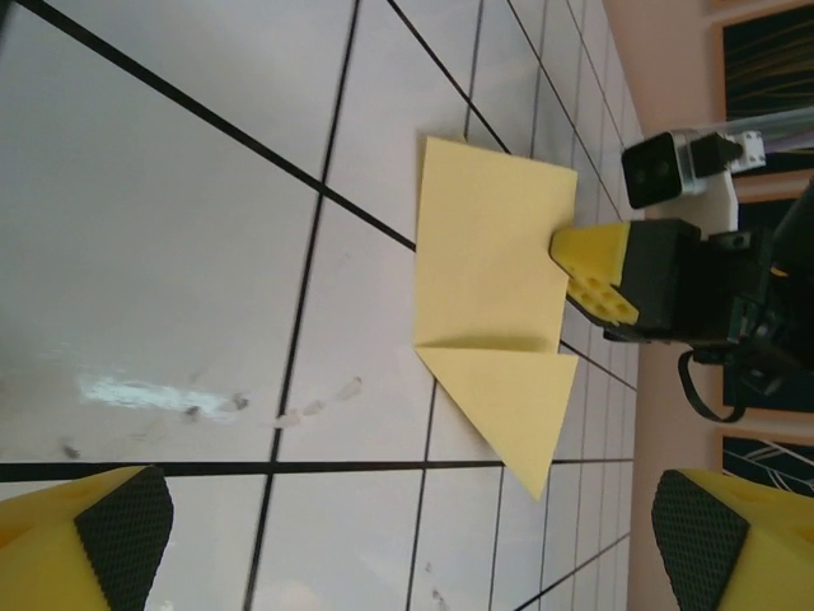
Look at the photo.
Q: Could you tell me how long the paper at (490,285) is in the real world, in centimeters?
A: 15.6 centimeters
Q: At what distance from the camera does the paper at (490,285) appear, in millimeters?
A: 261 millimeters
